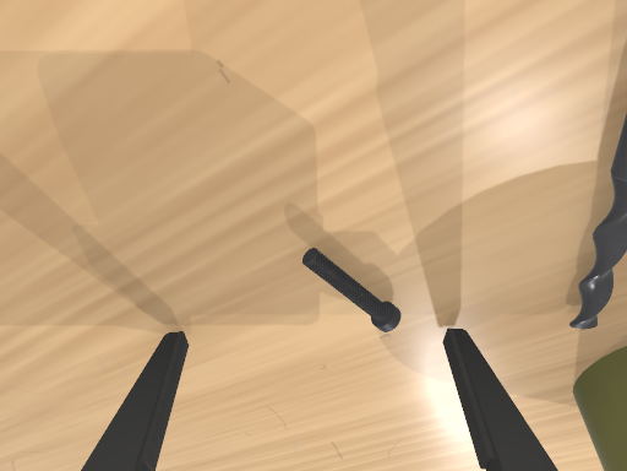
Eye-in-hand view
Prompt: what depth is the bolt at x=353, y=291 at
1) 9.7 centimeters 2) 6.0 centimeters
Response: 1

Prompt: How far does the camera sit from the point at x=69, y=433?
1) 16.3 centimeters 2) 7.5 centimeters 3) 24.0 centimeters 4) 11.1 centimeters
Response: 1

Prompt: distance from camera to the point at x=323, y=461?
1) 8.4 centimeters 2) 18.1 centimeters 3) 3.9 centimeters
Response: 2

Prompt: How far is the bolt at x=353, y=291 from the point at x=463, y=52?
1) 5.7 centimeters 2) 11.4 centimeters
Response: 1

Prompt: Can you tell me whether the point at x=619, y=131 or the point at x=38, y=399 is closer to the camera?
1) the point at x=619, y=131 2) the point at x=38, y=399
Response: 1

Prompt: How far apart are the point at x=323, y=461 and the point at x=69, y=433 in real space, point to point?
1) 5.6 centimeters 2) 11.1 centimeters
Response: 2

